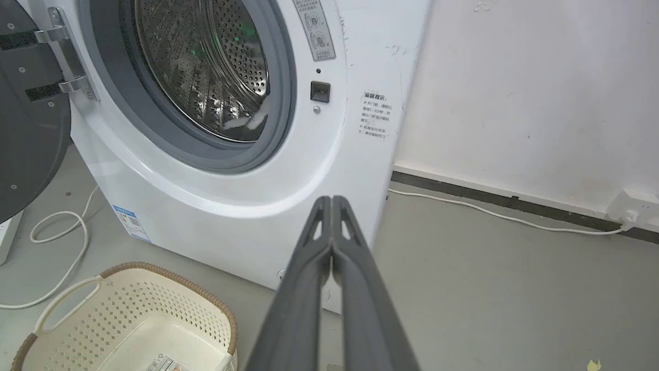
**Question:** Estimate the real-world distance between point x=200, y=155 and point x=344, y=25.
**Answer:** roughly 32.0 centimetres

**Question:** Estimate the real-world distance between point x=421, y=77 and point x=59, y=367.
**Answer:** roughly 97.3 centimetres

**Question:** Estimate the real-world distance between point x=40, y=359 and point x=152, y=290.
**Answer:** roughly 18.3 centimetres

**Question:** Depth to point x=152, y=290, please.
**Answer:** roughly 51.7 centimetres

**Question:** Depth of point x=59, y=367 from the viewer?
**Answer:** roughly 40.9 centimetres

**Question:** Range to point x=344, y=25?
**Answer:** roughly 24.1 centimetres

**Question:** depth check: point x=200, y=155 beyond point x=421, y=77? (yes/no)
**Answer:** no

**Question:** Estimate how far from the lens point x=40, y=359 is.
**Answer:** roughly 38.3 centimetres

